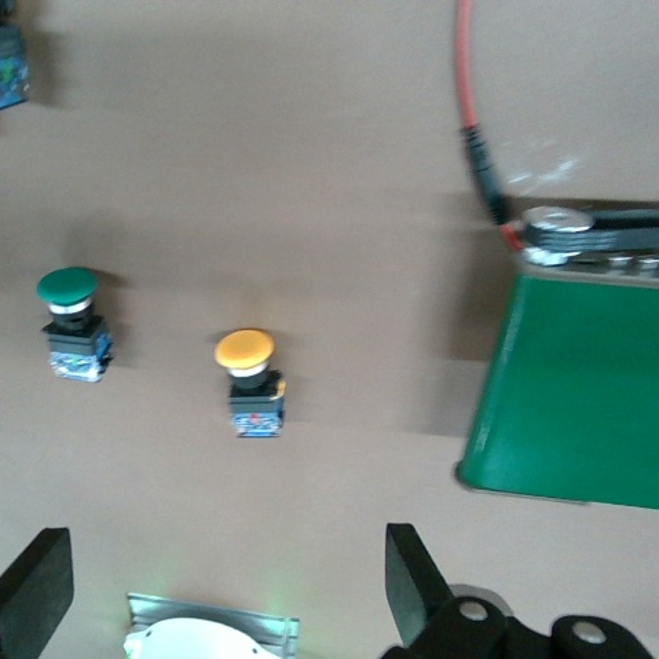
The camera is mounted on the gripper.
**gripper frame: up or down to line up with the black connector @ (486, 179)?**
up

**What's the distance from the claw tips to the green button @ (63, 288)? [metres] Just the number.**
0.246

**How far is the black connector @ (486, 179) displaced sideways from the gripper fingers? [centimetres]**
13.4 to the right

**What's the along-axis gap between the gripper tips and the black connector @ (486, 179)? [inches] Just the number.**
5.8

